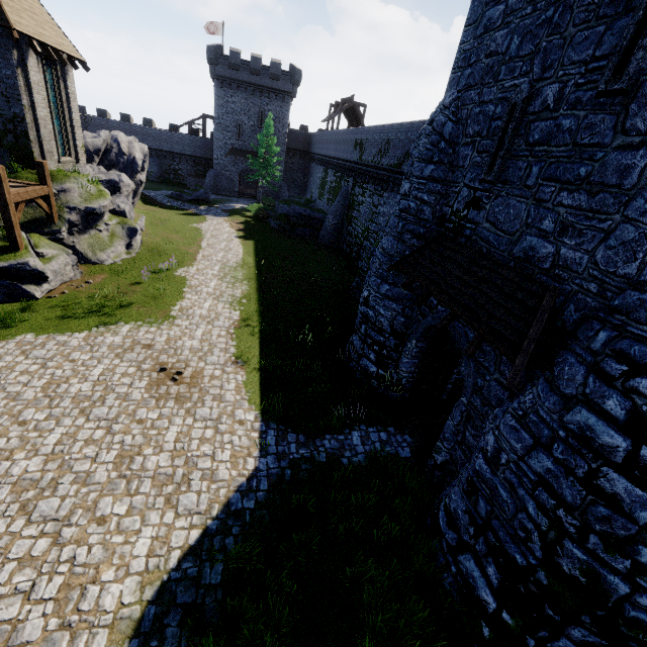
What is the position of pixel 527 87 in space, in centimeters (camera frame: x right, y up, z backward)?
(460, 533, -730)

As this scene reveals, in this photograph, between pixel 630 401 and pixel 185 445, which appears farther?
pixel 185 445

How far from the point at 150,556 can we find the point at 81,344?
8.35m

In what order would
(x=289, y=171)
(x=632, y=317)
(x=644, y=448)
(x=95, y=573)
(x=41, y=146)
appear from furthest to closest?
1. (x=289, y=171)
2. (x=41, y=146)
3. (x=95, y=573)
4. (x=632, y=317)
5. (x=644, y=448)

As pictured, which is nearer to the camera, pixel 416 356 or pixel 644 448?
pixel 644 448

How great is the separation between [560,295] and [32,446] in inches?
489

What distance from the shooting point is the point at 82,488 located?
729cm

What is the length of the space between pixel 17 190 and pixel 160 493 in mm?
14096

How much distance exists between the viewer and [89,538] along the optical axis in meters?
6.49

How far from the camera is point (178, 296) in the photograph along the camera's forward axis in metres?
16.2

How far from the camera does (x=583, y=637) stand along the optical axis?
17.0 feet

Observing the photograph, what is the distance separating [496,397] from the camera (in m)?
7.67

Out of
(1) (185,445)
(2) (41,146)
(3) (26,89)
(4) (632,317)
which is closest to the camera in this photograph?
(4) (632,317)

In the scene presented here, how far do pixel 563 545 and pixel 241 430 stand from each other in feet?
25.5

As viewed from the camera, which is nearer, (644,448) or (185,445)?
(644,448)

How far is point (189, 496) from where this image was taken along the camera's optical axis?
25.3 ft

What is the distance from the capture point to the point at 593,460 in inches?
194

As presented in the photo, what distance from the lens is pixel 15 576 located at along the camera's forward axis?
577 centimetres

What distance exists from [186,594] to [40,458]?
4844 mm

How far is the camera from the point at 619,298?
5242 millimetres

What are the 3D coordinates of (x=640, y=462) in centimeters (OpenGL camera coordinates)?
(440, -193, -450)

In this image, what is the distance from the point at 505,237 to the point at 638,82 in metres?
3.17

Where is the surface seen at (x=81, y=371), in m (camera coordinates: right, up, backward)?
(-7.84, -1.56, -10.48)
